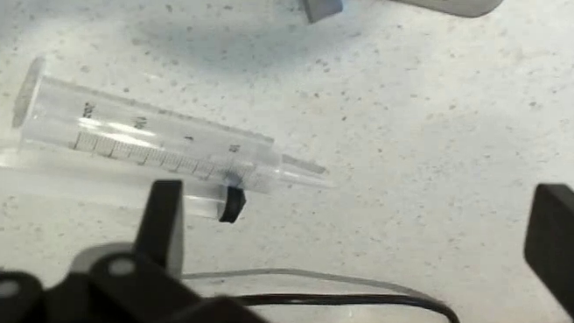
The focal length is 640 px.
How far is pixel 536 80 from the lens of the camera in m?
0.351

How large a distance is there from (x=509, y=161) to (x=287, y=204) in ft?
0.446

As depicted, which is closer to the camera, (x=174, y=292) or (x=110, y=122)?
(x=174, y=292)

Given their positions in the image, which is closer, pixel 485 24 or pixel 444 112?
pixel 485 24

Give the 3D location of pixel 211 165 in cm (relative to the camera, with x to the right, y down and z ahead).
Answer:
(-4.5, 0.2, 37.4)

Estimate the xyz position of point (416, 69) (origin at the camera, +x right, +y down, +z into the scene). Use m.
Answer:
(0.066, -0.048, 0.336)

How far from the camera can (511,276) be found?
1.619 ft

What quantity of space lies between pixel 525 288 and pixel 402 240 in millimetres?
124

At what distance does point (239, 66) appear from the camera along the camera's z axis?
12.73 inches

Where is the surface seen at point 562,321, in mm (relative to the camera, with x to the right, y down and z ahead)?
(222, 130, 551)

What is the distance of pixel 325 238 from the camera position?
1.445ft

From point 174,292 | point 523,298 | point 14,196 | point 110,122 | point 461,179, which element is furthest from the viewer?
point 523,298

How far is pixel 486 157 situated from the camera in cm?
39.3

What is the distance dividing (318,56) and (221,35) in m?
0.050

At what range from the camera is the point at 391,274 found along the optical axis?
47.9 centimetres

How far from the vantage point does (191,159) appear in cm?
36.9

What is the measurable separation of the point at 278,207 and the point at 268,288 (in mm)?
94

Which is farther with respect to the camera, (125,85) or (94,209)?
(94,209)

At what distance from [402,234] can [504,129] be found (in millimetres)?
105

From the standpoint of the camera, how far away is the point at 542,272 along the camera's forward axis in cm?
16.1

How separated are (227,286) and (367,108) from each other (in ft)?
0.628

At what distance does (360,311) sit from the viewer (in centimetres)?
51.5

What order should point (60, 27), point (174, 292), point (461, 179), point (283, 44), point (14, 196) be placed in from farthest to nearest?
point (461, 179) → point (14, 196) → point (283, 44) → point (60, 27) → point (174, 292)
